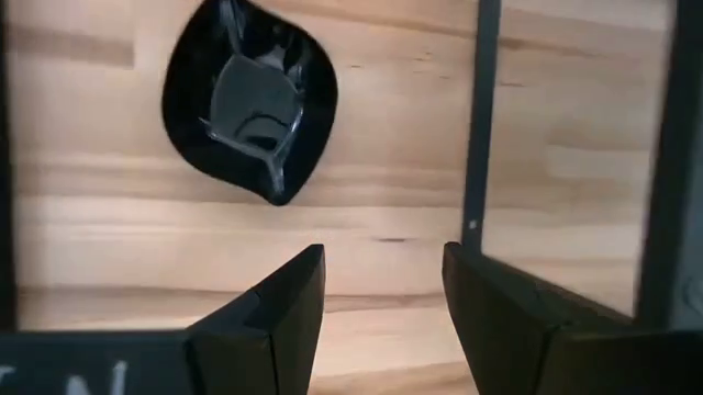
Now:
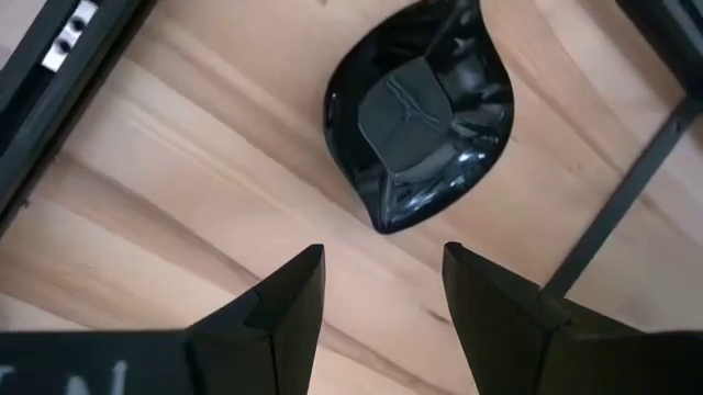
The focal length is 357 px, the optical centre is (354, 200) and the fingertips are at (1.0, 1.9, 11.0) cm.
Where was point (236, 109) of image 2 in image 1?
[123, 181]
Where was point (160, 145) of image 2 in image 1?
[89, 241]
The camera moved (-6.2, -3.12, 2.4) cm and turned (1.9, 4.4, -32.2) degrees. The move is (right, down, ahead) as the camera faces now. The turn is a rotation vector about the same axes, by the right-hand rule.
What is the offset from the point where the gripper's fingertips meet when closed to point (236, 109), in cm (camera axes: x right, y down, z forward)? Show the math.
In image 1: (123, 181)
Lens distortion: small
Without the rotation = (123, 181) rotated by (-1.9, -4.4, 32.2) degrees = (131, 58)
Shift in x = 131 - 236 = -105 px
Pixels from centre = 131 - 354 = -223 px
Depth = (focal length * move right - pixels from centre * move ahead) / shift = (357 * (-6.2) - (-223) * 2.4) / (-105) = (-2213.4 - (-535.2)) / (-105) = -1678.2 / (-105) = 16.0 cm
Right of the camera = (x - centre x) * depth / focal length = (236 - 354) * 16.0 / 357 = -5.3 cm
Down from the camera = (y - centre y) * depth / focal length = (109 - 200) * 16.0 / 357 = -4.1 cm
Offset = (right, down, depth) - fingertips = (-5.3, -4.1, 16.0) - (1.0, 1.9, 11.0) = (-6.3, -6.0, 5.0) cm
Between the fingers? no
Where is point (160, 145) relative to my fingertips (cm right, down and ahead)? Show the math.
In image 1: (89, 241)
Lens distortion: small
Without the rotation = (89, 241) rotated by (-1.9, -4.4, 32.2) degrees = (63, 91)
Shift in x = 63 - 160 = -97 px
Pixels from centre = 63 - 354 = -291 px
Depth = (focal length * move right - pixels from centre * move ahead) / shift = (357 * (-6.2) - (-291) * 2.4) / (-97) = (-2213.4 - (-698.4)) / (-97) = -1515 / (-97) = 15.6 cm
Right of the camera = (x - centre x) * depth / focal length = (160 - 354) * 15.6 / 357 = -8.5 cm
Down from the camera = (y - centre y) * depth / focal length = (145 - 200) * 15.6 / 357 = -2.4 cm
Offset = (right, down, depth) - fingertips = (-8.5, -2.4, 15.6) - (1.0, 1.9, 11.0) = (-9.5, -4.3, 4.6) cm
Between the fingers? no
